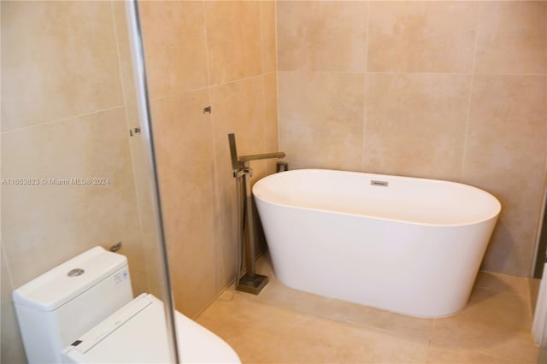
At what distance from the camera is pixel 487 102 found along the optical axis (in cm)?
270

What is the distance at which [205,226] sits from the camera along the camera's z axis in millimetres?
2578

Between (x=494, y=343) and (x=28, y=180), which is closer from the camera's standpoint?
(x=28, y=180)

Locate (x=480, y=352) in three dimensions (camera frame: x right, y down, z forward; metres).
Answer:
(1.02, 0.84, 2.27)

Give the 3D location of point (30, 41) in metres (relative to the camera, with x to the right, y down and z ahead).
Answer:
(-0.80, -0.46, 1.53)

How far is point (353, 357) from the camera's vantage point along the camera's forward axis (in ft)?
7.41

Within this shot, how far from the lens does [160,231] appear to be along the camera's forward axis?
3.75 feet

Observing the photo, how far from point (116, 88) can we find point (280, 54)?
1.53 meters

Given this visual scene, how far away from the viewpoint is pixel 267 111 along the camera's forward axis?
10.2 feet

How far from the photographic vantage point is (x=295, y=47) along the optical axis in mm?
3072

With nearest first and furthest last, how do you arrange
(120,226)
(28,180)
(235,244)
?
(28,180) < (120,226) < (235,244)

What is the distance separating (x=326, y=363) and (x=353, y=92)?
167 centimetres

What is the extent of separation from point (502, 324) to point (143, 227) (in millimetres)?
1929

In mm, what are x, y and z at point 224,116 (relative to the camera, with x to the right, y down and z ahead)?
(-278, -369, 2617)

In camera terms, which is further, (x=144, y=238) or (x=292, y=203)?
(x=292, y=203)

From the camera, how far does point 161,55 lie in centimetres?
211

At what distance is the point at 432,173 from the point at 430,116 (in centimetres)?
36

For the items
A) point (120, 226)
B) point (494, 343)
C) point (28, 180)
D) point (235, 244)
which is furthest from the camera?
point (235, 244)

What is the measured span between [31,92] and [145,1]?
2.29 ft

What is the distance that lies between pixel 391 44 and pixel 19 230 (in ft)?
7.41

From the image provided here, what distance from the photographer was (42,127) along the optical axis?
62.9 inches

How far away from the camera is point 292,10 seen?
3.01m
